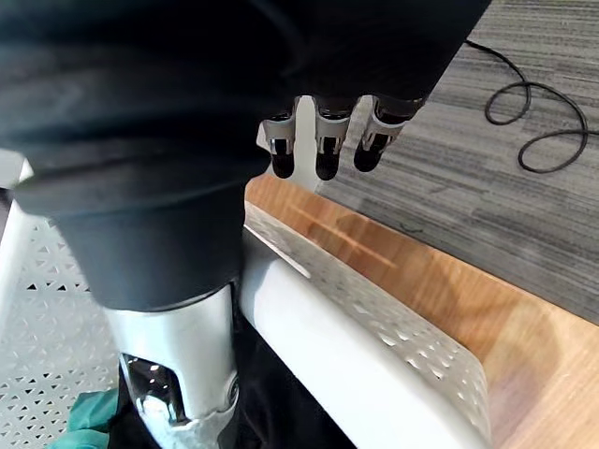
The depth of the surface at (400,426) is 2 in.
The photo places the surface at (437,245) at a depth of 24 in.
The surface at (328,286) sits 4 in from the camera.
Looking through the camera, the surface at (401,123) is about 5 in away.
Between the surface at (434,96) and the surface at (263,301), the greater distance from the camera belongs to the surface at (434,96).
